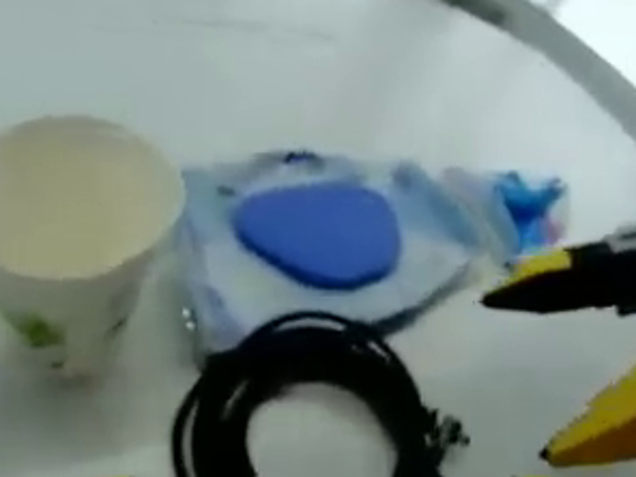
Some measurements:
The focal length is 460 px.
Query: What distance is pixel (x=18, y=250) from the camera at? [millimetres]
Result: 100 mm
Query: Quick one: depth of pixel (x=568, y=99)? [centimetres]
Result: 112.9 cm
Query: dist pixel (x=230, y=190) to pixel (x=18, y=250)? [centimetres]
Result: 15.5 cm
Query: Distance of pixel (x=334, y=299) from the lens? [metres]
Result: 0.228 m
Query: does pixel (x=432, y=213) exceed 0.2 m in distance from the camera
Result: yes
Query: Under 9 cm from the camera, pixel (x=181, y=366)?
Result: no
